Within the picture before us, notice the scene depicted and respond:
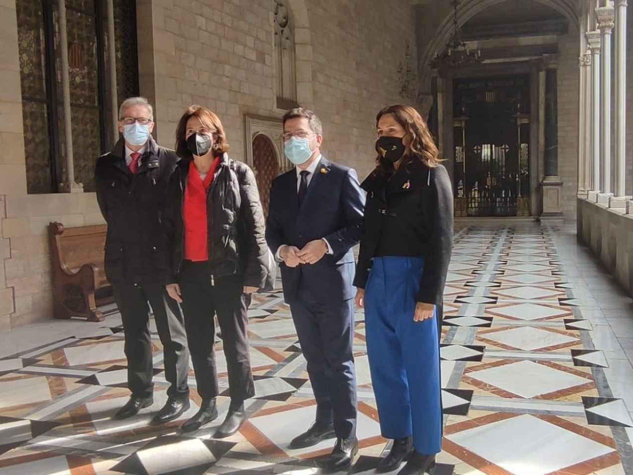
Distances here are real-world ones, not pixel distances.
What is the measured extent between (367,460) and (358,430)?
322mm

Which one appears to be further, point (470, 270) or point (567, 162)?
point (567, 162)

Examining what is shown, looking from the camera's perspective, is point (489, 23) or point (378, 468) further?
point (489, 23)

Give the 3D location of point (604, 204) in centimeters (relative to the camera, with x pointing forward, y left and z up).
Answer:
(864, -386, 44)

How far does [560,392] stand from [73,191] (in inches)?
180

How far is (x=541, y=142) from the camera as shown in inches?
679

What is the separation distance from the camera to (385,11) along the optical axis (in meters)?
14.7

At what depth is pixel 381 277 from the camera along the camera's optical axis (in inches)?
90.1

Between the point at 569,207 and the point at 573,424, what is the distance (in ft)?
51.5

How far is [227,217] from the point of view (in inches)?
107

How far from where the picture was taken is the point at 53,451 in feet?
9.00

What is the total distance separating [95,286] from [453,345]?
3045 mm

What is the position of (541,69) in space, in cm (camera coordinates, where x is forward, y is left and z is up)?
(1722, -600, 449)

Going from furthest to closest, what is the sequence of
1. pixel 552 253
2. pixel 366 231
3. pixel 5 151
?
1. pixel 552 253
2. pixel 5 151
3. pixel 366 231

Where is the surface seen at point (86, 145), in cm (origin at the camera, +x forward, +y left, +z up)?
(650, 229, 91)

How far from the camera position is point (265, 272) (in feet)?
8.95

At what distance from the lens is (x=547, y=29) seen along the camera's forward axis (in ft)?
56.1

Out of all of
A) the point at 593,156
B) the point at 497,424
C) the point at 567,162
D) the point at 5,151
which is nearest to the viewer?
the point at 497,424

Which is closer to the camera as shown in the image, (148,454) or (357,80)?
(148,454)

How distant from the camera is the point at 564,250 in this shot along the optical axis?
32.6 ft

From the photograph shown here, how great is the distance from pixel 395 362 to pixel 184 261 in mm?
1028

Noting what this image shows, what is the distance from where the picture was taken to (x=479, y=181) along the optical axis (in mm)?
18514

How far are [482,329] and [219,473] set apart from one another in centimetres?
285
